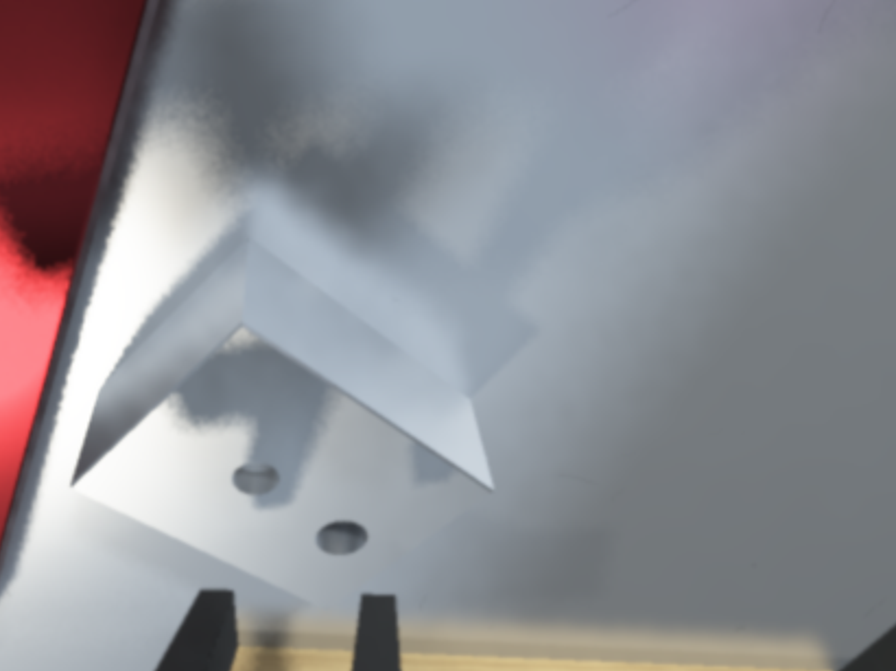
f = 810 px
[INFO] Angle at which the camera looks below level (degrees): 52
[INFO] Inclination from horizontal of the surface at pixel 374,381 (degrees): 90
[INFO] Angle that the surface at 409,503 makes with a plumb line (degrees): 90
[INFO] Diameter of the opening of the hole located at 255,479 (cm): 0.9
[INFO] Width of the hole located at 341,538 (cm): 1.0
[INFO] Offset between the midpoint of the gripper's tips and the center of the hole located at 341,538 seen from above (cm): 0.9
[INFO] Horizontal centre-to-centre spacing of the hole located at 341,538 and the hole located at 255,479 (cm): 2.4
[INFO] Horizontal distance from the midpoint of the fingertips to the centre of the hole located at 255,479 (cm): 1.6
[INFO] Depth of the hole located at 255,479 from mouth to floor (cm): 0.6
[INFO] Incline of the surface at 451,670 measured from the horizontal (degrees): 90
